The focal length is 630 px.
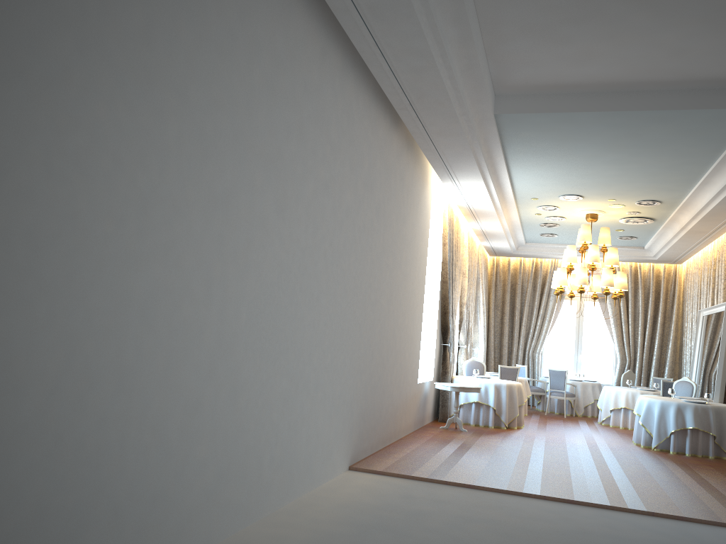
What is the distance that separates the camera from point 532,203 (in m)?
12.3

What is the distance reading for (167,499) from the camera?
3.65 metres

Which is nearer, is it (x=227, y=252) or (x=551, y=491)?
(x=227, y=252)

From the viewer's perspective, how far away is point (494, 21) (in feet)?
19.9

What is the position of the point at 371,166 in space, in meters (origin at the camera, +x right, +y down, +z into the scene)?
(0.09, -1.21, 7.17)

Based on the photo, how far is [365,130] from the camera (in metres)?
6.90

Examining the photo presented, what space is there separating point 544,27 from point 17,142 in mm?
5122

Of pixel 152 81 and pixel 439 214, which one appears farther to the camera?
pixel 439 214

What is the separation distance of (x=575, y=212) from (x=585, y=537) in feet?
28.4

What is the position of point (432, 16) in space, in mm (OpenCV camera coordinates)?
(580, -2122, 5219)

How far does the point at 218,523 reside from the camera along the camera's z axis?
423 centimetres

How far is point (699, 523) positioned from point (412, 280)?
16.1ft

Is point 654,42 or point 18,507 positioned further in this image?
point 654,42

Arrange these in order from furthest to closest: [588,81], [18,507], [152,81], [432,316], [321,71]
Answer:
[432,316], [588,81], [321,71], [152,81], [18,507]

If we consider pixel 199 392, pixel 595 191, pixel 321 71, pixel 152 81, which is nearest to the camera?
pixel 152 81

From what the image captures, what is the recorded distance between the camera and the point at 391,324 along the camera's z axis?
27.6 ft

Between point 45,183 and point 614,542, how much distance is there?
16.0 ft

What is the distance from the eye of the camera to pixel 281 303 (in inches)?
198

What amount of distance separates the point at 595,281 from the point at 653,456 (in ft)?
13.7

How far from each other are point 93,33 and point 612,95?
6.25 m

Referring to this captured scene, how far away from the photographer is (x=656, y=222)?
12.9 m

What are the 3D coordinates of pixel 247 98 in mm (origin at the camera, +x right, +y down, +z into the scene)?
(-791, -1196, 4319)

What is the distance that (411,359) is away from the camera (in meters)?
9.74
